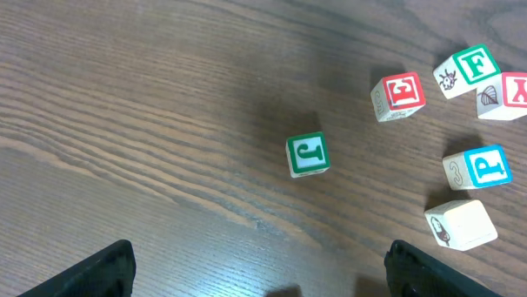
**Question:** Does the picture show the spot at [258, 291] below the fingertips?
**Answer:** yes

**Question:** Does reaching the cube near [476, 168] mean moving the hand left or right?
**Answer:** right

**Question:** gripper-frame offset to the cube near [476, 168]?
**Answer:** 17.1 centimeters to the right; 3.1 centimeters down; 12.1 centimeters forward

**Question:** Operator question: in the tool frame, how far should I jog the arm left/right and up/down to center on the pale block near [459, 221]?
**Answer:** 15.3 centimeters to the right; 6.4 centimeters down

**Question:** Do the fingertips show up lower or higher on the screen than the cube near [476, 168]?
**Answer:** lower

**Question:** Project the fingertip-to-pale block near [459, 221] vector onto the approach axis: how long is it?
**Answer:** 9.8 centimeters

